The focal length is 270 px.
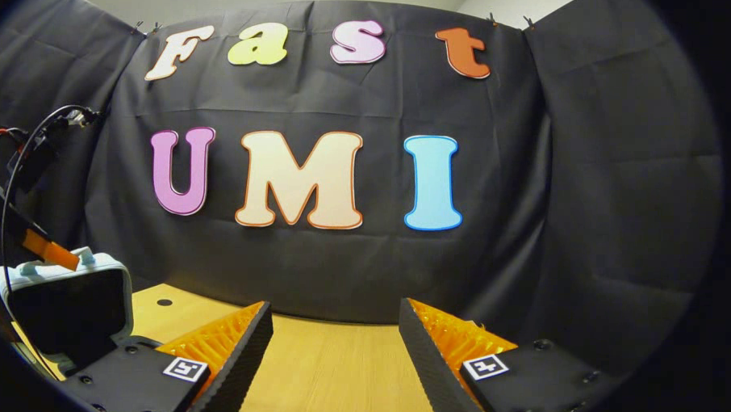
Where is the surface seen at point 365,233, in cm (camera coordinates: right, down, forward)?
(0.0, 9.2, 75.2)

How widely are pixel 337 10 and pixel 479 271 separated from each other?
48.92 inches

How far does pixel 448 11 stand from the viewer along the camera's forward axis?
2.601ft

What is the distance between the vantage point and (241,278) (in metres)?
0.729

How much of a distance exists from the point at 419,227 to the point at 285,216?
1.307 ft

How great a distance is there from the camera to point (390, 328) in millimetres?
724

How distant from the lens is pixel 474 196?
0.767 m

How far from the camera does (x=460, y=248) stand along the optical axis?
2.502ft

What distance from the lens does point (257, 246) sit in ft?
2.405

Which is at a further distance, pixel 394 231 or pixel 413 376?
pixel 394 231

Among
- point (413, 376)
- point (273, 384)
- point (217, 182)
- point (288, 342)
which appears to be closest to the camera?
point (273, 384)

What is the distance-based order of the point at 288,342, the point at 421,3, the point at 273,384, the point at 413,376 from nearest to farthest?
the point at 273,384 < the point at 413,376 < the point at 288,342 < the point at 421,3

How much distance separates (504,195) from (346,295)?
0.613 meters

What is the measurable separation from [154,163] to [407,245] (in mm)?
913

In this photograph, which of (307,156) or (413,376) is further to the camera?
(307,156)

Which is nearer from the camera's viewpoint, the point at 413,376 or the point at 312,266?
the point at 413,376

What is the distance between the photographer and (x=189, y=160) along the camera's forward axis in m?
0.696

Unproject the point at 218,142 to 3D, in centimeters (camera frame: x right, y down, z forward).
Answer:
(-46.9, -22.7, 71.5)

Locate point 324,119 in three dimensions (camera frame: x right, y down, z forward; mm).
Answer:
(-123, -304, 757)

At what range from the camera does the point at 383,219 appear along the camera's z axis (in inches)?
29.80

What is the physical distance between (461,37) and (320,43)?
0.564 metres

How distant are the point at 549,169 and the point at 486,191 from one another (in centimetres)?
30.1

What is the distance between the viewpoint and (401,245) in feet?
2.479
